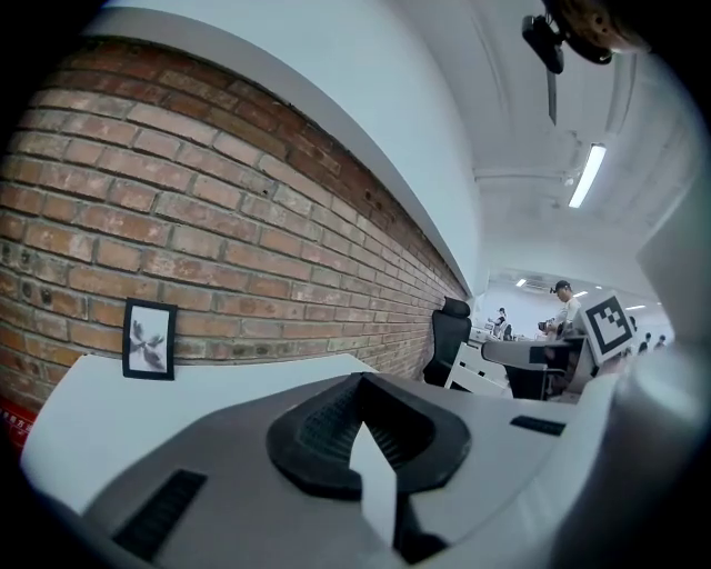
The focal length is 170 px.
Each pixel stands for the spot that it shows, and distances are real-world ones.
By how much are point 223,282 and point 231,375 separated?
0.215 metres

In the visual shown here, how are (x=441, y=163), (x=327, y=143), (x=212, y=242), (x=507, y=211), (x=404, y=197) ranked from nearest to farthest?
(x=212, y=242) < (x=327, y=143) < (x=404, y=197) < (x=441, y=163) < (x=507, y=211)

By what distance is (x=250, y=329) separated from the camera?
37.5 cm

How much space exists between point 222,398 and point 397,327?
0.859 metres

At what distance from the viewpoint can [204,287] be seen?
11.34 inches

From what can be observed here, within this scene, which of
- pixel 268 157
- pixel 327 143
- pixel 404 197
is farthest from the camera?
pixel 404 197

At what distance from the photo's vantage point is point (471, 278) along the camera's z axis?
2.112 meters

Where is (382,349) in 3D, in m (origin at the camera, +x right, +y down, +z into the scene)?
(0.135, 0.337, 0.860)

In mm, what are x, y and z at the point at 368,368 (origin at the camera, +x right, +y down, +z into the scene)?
(38, 291, 560)

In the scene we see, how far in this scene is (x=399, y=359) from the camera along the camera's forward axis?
104.9 centimetres

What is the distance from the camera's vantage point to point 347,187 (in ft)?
1.724

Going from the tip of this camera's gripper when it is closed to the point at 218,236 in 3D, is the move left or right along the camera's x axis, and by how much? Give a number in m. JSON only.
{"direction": "left", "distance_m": 0.310}

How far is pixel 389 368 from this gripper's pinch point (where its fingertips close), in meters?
0.984

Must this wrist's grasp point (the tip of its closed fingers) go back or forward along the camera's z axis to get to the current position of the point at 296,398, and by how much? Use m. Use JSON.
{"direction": "back", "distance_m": 0.037}

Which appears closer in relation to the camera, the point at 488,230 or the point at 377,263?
the point at 377,263

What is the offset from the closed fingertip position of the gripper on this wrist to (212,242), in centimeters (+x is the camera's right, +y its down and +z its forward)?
(-31.8, -14.8, 17.8)

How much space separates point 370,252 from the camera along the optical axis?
0.667 m

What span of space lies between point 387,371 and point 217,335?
2.990 feet

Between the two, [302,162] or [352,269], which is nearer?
[302,162]

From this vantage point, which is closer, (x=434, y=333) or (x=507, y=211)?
(x=434, y=333)

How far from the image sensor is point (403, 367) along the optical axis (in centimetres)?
114.3

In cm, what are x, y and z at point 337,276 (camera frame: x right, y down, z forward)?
(-6.9, -3.6, 56.1)

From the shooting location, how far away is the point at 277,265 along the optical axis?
0.407 meters

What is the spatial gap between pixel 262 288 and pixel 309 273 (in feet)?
0.459

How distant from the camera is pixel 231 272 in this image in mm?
328

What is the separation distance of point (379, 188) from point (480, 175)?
2.028 m

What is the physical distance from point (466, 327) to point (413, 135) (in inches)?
62.12
